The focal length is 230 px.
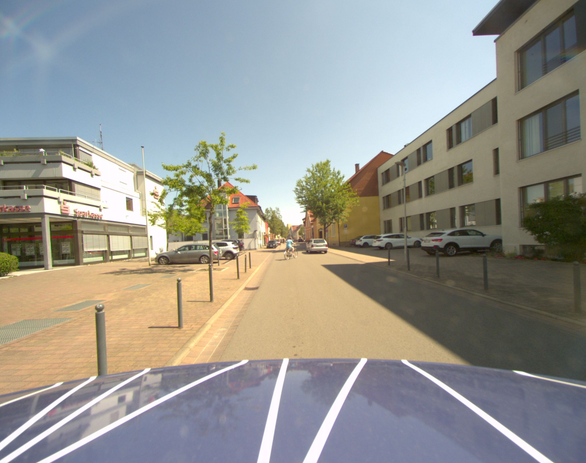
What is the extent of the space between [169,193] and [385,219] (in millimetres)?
27664

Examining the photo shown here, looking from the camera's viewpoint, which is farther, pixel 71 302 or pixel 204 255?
pixel 204 255

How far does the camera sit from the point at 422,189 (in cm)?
2385

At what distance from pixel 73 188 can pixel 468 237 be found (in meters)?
26.1

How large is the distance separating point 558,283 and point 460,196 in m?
14.0

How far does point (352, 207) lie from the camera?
110 ft

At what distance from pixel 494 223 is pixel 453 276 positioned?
425 inches

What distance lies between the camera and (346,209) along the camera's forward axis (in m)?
29.0

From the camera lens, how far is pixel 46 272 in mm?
13340

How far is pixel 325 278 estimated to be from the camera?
931cm

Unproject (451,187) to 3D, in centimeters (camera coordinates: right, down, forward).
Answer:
(1317, -357, 1984)

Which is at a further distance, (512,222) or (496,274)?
(512,222)

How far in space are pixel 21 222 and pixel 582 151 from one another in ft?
95.0

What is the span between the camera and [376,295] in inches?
256

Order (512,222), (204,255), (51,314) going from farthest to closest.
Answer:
(204,255) → (512,222) → (51,314)

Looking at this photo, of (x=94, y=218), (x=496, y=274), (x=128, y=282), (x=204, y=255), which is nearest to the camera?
(x=496, y=274)

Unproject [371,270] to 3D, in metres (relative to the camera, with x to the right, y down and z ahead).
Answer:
(3.77, 1.89, 11.11)

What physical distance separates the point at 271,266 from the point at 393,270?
7.05m

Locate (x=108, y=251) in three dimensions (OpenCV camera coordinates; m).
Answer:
(-15.36, 1.66, 18.71)

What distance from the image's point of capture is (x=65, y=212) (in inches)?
583

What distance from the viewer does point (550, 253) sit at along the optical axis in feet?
29.7

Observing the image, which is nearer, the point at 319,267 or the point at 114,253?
the point at 319,267

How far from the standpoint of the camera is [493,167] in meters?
15.9
